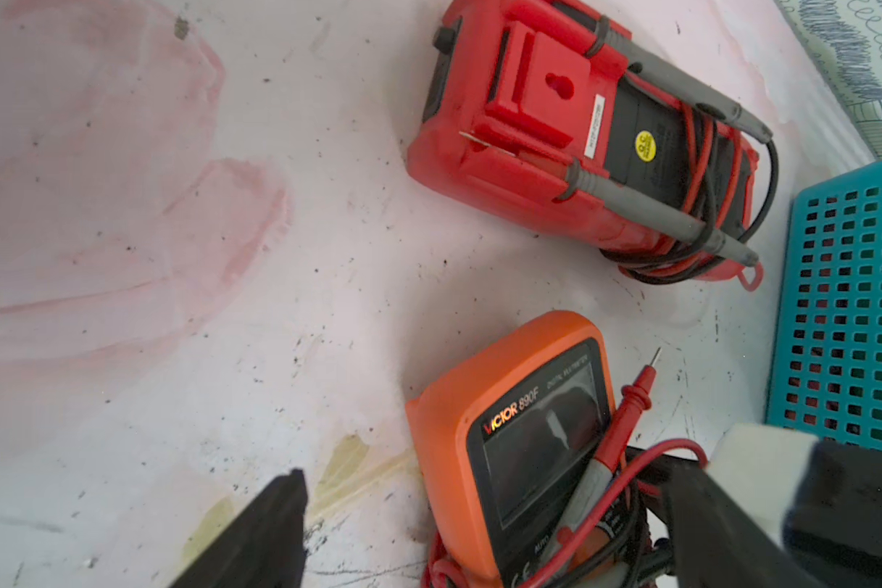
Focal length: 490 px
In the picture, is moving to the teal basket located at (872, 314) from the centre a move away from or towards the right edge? towards
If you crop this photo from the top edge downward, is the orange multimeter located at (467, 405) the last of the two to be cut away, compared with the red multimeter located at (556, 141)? yes
